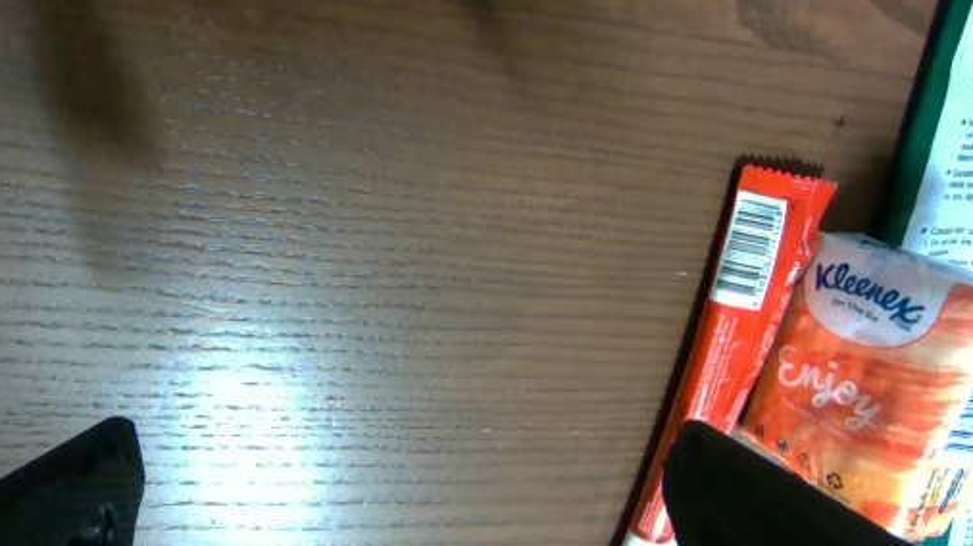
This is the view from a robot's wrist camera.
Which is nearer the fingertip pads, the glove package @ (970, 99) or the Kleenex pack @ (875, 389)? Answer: The Kleenex pack.
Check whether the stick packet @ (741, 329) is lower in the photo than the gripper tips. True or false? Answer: False.
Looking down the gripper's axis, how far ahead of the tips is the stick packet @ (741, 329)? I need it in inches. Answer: 3.2 inches.
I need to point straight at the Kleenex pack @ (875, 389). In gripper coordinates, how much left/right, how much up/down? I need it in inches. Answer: 5.1 inches to the right / 1.6 inches down.
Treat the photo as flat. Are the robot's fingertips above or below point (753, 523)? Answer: Above.
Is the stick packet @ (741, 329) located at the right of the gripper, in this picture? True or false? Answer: True.
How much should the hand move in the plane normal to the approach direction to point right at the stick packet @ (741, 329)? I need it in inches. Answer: 4.0 inches to the right / 1.4 inches down.
